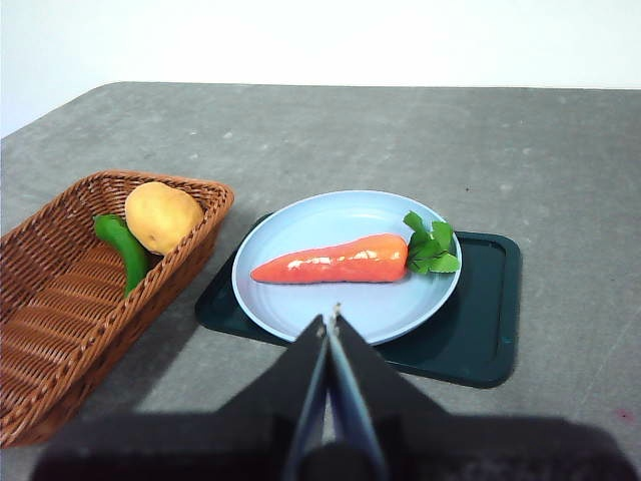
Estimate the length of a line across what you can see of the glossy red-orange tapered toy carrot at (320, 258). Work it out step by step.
Physical size: about 11.9 cm
Opposite edges: (269, 259), (405, 257)
Size in pixels = sqrt((405 - 269)^2 + (259 - 257)^2) = 136 px
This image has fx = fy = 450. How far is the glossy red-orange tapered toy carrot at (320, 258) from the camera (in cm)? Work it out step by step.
Distance = focal length * physical size / size in pixels = 450 * 11.9 / 136 = 39.4 cm
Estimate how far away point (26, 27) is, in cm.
93.1
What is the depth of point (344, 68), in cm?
76.3
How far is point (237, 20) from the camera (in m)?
0.773
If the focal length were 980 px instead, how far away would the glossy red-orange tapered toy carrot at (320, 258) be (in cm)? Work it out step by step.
Distance = focal length * physical size / size in pixels = 980 * 11.9 / 136 = 85.8 cm
